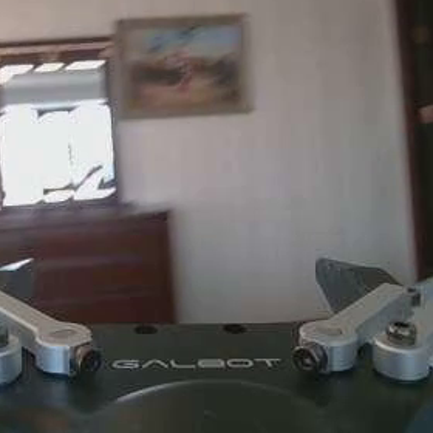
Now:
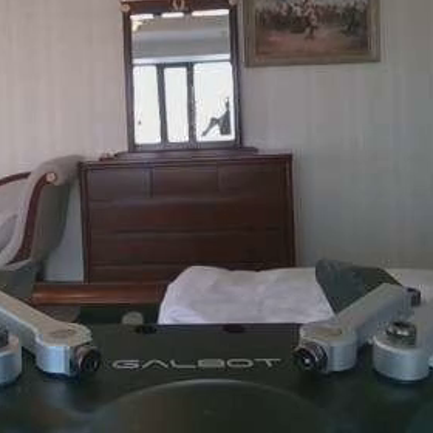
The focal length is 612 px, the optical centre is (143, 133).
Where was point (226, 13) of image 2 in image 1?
[100, 65]
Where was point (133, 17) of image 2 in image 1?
[1, 71]
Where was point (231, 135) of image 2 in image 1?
[107, 192]
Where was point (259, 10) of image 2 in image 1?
[133, 62]
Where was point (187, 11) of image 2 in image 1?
[60, 64]
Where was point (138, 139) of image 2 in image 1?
[7, 201]
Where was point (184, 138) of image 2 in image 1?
[58, 197]
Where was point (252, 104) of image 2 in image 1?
[128, 159]
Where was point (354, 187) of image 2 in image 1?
[233, 239]
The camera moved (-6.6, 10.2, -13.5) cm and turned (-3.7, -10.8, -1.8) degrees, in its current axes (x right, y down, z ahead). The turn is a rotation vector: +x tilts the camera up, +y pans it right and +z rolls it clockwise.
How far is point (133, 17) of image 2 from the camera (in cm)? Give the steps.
In image 1: (1, 71)
Lens distortion: small
Without the rotation = (1, 71) rotated by (3.7, 10.8, 1.8) degrees = (121, 30)
Disparity in y = 30 - 17 = 13 px
Pixels from centre = 30 - 133 = -103 px
Depth = (focal length × move down - pixels from centre × move ahead) / disparity = (612 × 10.2 - (-103) × (-13.5)) / 13 = (6242.4 - 1390.5) / 13 = 4851.9 / 13 = 373.2 cm
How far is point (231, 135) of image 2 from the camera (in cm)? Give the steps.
In image 1: (107, 192)
Lens distortion: small
Without the rotation = (107, 192) rotated by (3.7, 10.8, 1.8) degrees = (222, 153)
Disparity in y = 153 - 135 = 18 px
Pixels from centre = 153 - 133 = 20 px
Depth = (focal length × move down - pixels from centre × move ahead) / disparity = (612 × 10.2 - 20 × (-13.5)) / 18 = (6242.4 - (-270)) / 18 = 6512.4 / 18 = 361.8 cm
